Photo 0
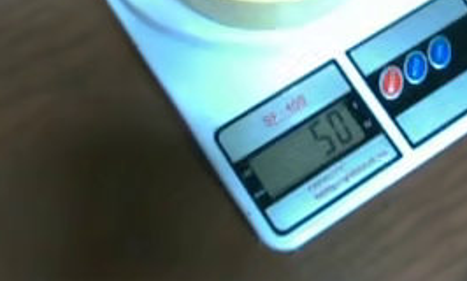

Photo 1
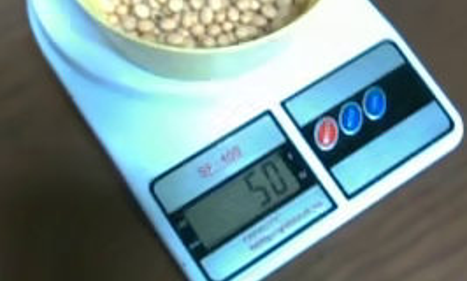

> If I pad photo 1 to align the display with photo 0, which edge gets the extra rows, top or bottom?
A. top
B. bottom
B
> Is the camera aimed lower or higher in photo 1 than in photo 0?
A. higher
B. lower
A
